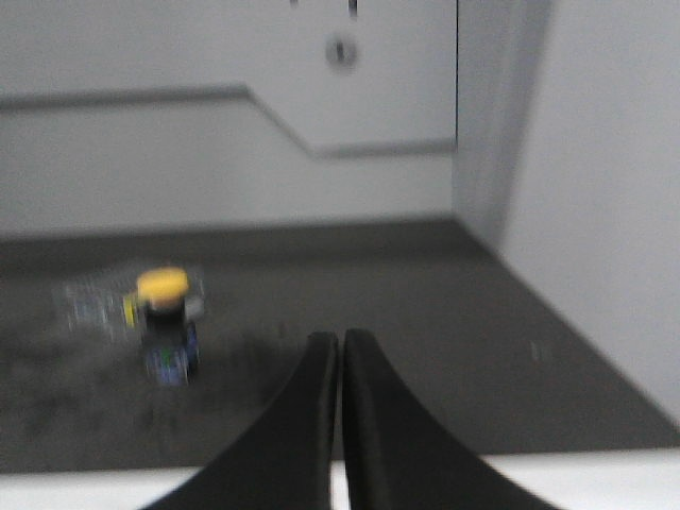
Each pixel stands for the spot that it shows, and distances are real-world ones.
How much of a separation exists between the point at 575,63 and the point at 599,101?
0.196 feet

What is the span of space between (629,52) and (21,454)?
498 millimetres

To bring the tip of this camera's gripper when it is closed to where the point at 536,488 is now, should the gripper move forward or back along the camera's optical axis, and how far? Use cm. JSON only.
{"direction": "forward", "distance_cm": 13.3}

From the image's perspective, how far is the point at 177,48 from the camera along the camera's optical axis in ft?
2.927

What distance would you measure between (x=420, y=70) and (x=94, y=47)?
552 millimetres

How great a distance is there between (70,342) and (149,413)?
18.0 centimetres

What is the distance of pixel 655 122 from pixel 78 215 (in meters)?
0.954

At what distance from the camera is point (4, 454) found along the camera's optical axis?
339 millimetres

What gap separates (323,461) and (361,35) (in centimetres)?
89.3

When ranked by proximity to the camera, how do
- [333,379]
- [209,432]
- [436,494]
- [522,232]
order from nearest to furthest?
[436,494], [333,379], [209,432], [522,232]

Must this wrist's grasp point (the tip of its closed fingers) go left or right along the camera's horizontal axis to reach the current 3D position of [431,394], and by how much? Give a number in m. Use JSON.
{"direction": "right", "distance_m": 0.066}

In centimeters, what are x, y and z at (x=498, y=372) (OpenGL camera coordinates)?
(12.2, -10.3, -40.5)

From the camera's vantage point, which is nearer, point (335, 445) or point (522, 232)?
point (335, 445)

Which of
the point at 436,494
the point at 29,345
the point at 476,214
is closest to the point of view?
the point at 436,494

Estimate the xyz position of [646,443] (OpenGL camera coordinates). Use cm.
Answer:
(18.2, -12.2, -31.5)

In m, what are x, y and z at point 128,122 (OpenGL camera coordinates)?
(-0.379, 0.208, -0.948)

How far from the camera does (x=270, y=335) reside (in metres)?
0.495

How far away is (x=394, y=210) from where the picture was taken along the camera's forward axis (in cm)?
99.8

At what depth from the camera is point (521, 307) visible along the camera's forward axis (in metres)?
0.529

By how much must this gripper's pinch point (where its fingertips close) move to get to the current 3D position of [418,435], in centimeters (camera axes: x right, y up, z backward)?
(1.1, 0.2, 4.4)

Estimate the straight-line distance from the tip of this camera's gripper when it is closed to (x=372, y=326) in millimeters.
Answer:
387

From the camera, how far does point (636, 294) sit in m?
0.384

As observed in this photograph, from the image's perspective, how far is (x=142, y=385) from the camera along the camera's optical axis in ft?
1.368

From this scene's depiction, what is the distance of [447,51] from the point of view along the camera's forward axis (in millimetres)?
890

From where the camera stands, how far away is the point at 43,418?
1.240 ft

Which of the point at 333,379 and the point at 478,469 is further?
the point at 333,379

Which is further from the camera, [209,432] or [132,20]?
[132,20]
